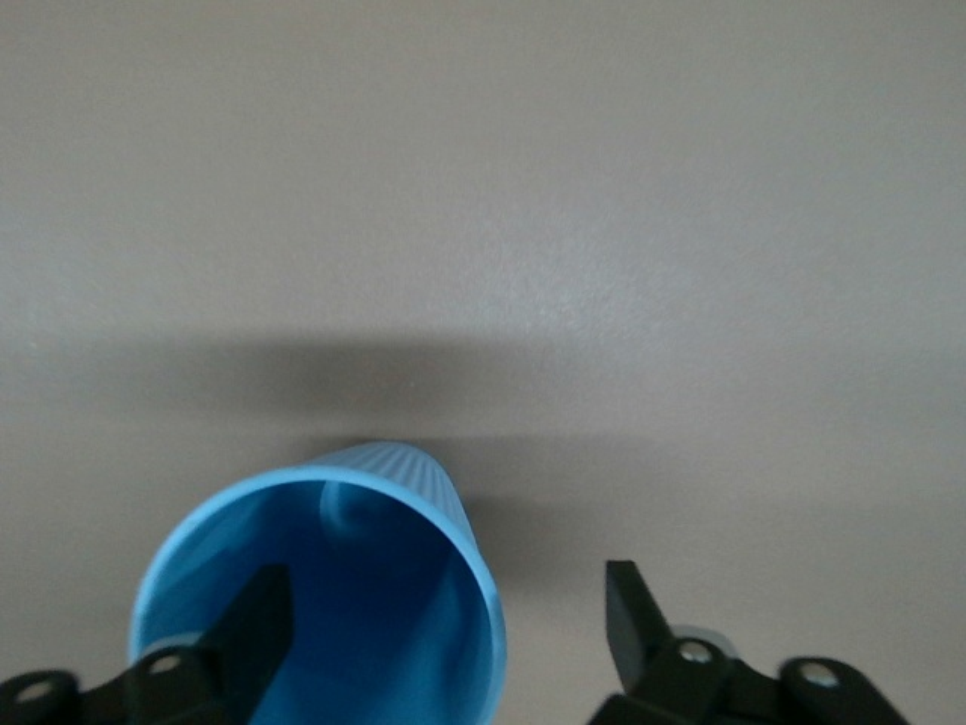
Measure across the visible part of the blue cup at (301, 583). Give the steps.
Physical span ≈ 7.6 cm
Opposite edges: (142, 583), (494, 583)
Apparent span = 494 - 142 = 352 px
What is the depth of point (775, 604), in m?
0.234
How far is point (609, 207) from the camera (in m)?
0.222
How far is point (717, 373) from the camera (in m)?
0.228
